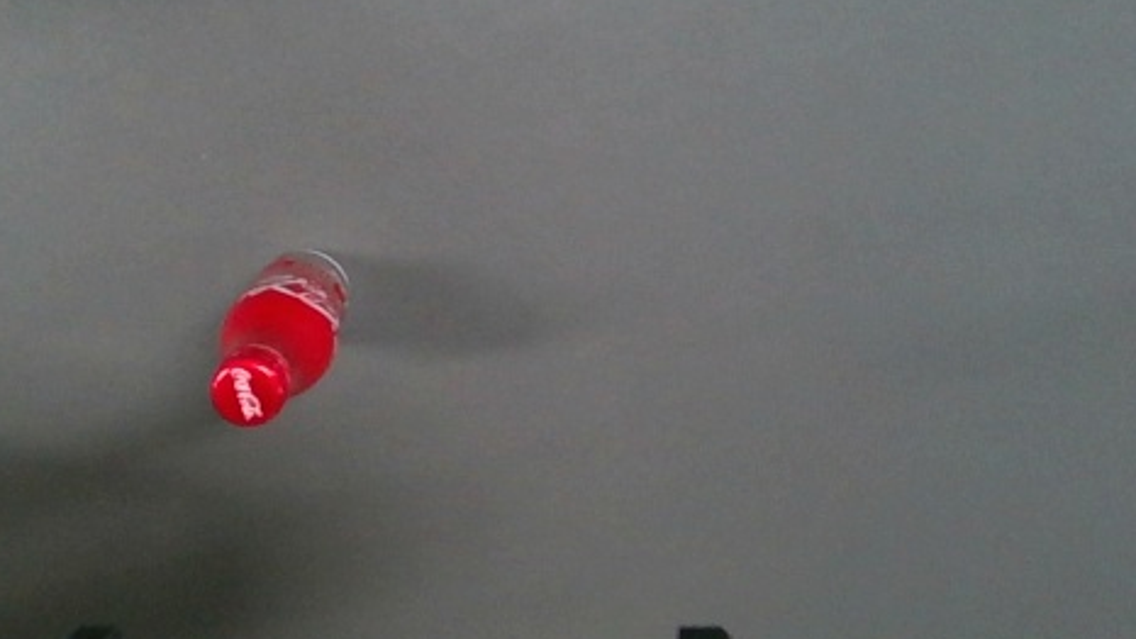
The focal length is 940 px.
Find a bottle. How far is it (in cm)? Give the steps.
Location: (284, 320)
Edge pixels: (223, 325), (332, 351)
Apparent size = √((332 − 223)² + (351 − 325)²) = 112 px
True size ≈ 4.8 cm
Depth = focal length × true size / apparent size = 940 × 4.8 / 112 = 40.3 cm
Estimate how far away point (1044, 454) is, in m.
0.583
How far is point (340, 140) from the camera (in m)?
0.518
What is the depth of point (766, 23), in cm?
51.6
